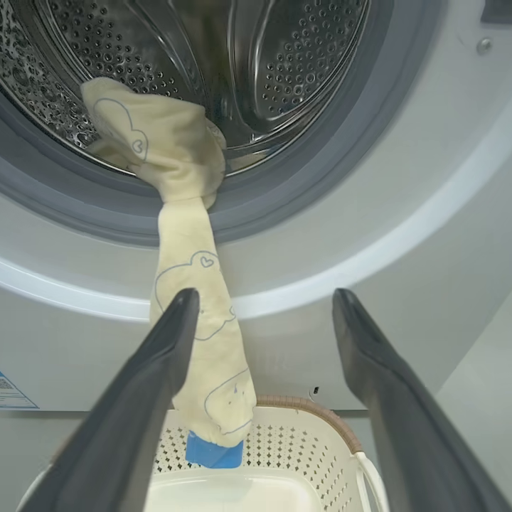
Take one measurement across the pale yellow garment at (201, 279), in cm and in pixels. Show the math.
Actual size ≈ 30.8 cm
Endpoints: (142, 95), (249, 428)
Size in the image = √((249 − 142)² + (428 − 95)²) = 350 px
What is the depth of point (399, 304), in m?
0.31
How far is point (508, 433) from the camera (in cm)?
46.5
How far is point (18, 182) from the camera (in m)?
0.24
